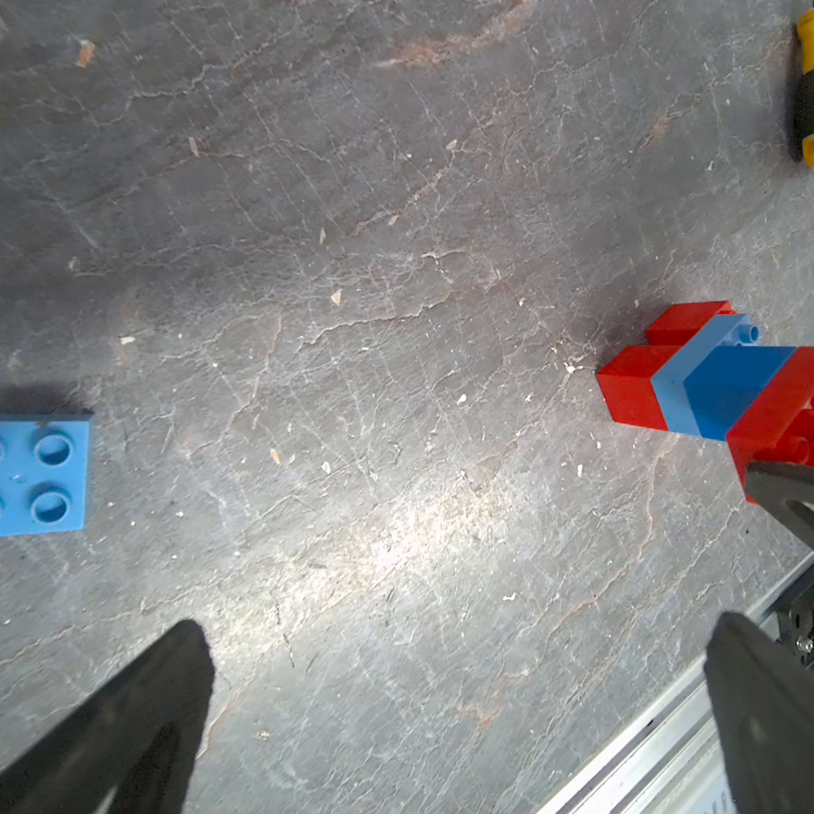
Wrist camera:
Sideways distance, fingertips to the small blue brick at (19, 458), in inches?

Measured sideways from the fingers, the position of the small blue brick at (19, 458) is 5.1 inches to the left.

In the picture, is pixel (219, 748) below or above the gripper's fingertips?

In the picture, pixel (219, 748) is below the gripper's fingertips.

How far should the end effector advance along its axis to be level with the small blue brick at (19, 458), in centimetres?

Along where the gripper points, the separation between its tips and the small blue brick at (19, 458) is 6.1 centimetres.

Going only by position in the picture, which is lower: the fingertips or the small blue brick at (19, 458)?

The fingertips are lower in the picture.

